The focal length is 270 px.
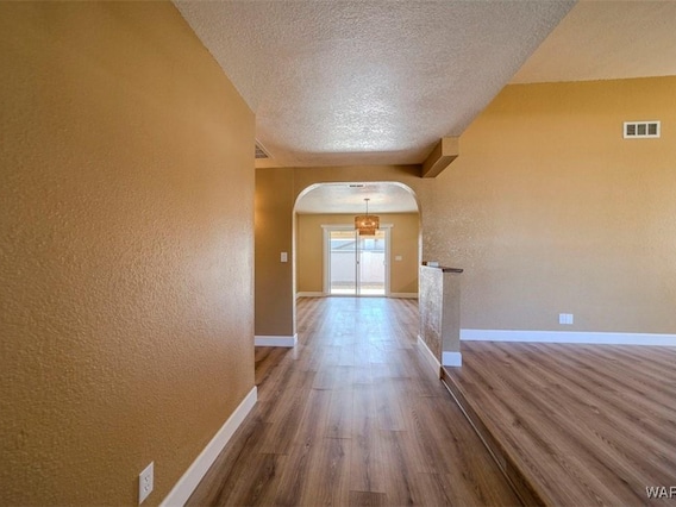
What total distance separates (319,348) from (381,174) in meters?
2.40

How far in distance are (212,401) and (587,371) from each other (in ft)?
10.5

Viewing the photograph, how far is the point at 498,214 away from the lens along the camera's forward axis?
11.4 feet

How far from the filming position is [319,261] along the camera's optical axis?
806 centimetres

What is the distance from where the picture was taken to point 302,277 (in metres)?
8.09

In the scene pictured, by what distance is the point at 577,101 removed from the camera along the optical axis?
338 cm

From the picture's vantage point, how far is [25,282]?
67 cm

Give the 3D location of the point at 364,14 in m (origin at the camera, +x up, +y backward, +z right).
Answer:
(1.13, -1.29, 0.12)

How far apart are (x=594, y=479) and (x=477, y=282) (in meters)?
2.26

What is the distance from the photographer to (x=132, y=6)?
100 centimetres

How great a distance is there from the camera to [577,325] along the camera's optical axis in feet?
11.2

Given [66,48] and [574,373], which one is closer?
[66,48]

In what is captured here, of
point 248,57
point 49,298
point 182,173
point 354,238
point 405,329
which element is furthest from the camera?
point 354,238

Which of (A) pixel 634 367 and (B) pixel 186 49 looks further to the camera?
(A) pixel 634 367

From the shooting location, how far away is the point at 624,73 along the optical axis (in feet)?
10.6

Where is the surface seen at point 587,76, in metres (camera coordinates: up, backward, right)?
(2.09, -3.29, 2.94)

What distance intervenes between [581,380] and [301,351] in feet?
9.07

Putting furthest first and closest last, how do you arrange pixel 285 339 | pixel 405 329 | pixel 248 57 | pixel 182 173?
pixel 405 329, pixel 285 339, pixel 248 57, pixel 182 173

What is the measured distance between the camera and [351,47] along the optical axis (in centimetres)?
148

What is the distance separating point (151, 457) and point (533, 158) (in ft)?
14.6

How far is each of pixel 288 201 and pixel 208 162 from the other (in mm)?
2141

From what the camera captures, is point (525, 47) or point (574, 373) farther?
point (574, 373)

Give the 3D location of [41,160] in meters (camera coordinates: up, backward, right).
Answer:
(0.25, -0.70, -0.78)
